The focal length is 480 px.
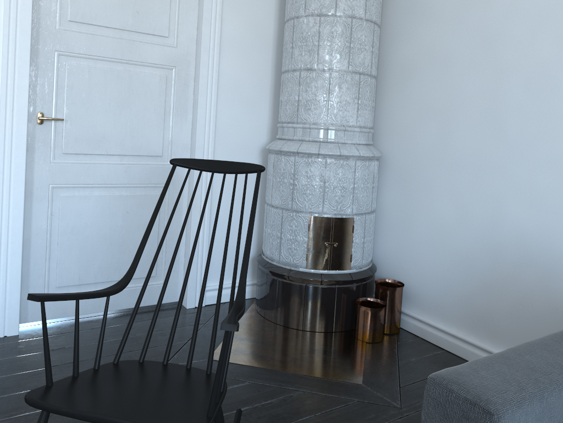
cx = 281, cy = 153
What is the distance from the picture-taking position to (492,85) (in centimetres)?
249

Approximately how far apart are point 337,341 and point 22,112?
2.06 metres

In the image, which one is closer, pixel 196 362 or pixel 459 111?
pixel 196 362

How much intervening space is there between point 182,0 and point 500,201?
213 centimetres

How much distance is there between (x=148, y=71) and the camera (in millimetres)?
2872

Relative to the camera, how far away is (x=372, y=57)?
291cm

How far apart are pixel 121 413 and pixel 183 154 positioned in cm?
192

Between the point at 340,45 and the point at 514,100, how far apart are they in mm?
970

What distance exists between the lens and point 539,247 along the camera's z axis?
2.26m

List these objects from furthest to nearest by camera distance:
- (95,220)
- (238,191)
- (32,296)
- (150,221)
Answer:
(238,191), (95,220), (150,221), (32,296)

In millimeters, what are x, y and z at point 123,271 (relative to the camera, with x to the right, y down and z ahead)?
(-933, 695, 2869)

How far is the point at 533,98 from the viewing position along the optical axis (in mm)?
2307

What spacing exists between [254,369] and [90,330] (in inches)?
37.9

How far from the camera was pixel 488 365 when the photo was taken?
4.63ft

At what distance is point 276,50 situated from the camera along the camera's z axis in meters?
3.27

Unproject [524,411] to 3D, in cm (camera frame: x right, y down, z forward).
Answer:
(63, 66, 125)

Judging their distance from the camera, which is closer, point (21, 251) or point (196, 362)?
point (196, 362)

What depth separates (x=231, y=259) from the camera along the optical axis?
10.5ft

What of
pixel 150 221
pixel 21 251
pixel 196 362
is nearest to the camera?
pixel 150 221

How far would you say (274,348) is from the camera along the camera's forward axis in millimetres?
2537

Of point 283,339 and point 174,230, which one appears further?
point 174,230

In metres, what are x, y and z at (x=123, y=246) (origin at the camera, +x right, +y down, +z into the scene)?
(-0.93, 0.55, 2.86)

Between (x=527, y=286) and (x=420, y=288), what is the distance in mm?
659
